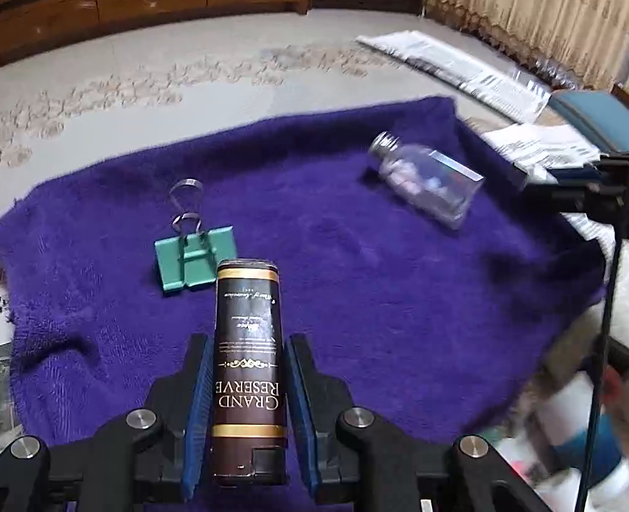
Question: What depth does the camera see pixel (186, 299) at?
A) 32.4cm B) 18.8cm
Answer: B) 18.8cm

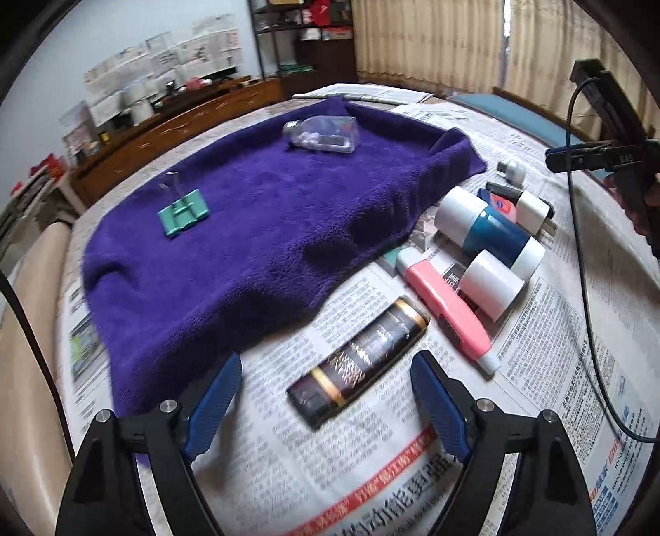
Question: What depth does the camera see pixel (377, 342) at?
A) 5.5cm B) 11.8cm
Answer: B) 11.8cm

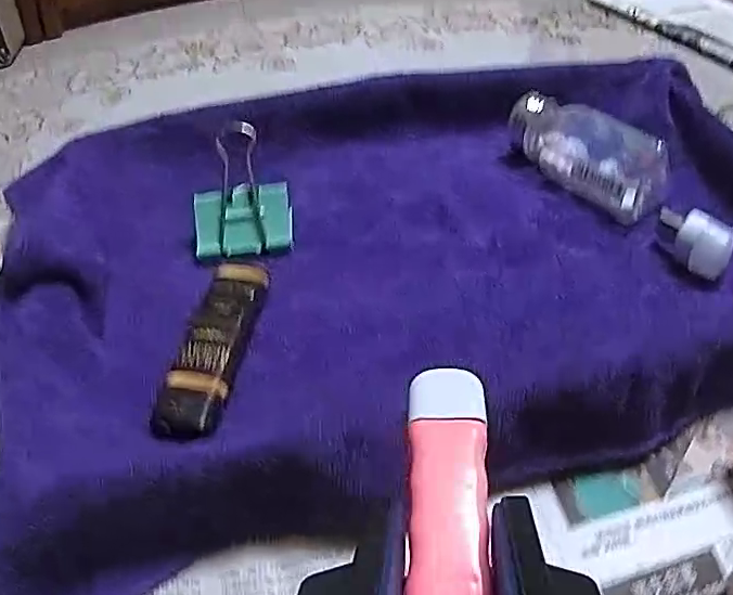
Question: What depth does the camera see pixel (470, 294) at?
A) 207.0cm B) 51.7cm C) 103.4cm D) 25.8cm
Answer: D) 25.8cm

